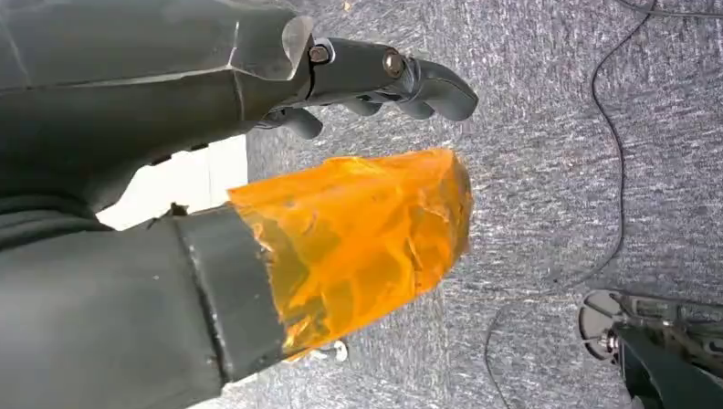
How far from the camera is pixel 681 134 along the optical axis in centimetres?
40.7

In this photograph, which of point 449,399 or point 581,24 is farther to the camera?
point 449,399

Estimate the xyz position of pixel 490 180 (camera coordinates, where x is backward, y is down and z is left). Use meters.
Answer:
(-0.582, -0.036, -0.193)

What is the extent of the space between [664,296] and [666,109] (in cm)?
20.7

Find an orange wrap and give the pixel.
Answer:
(359, 235)

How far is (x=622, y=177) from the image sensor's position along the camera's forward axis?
0.451 m

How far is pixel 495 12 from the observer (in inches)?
22.21

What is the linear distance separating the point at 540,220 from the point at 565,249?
0.050m

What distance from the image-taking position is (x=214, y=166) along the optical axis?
1.137 m

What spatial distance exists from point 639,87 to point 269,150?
2.783ft

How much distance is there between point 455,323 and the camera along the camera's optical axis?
64.3 centimetres

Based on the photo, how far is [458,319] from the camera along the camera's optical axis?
63.6 centimetres

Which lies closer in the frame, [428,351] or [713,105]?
[713,105]

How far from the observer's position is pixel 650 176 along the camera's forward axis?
0.429 m

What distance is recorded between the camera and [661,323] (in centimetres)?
39.1

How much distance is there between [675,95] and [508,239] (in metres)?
0.260

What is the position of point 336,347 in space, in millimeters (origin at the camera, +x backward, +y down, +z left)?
(-884, 325, 57)

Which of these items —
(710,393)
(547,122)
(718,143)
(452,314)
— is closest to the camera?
(710,393)
